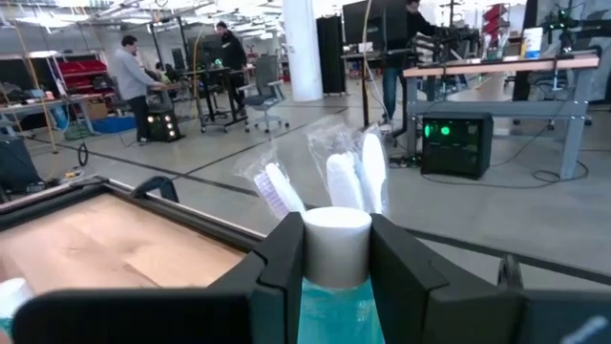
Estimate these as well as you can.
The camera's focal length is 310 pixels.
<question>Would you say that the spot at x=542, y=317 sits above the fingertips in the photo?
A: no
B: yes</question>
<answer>A</answer>
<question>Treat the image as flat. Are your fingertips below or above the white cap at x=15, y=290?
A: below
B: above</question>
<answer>B</answer>
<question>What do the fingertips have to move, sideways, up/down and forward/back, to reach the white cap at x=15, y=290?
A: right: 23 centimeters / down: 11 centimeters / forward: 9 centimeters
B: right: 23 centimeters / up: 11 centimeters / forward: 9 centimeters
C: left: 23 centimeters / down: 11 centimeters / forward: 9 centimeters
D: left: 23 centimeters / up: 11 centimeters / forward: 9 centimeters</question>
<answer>C</answer>
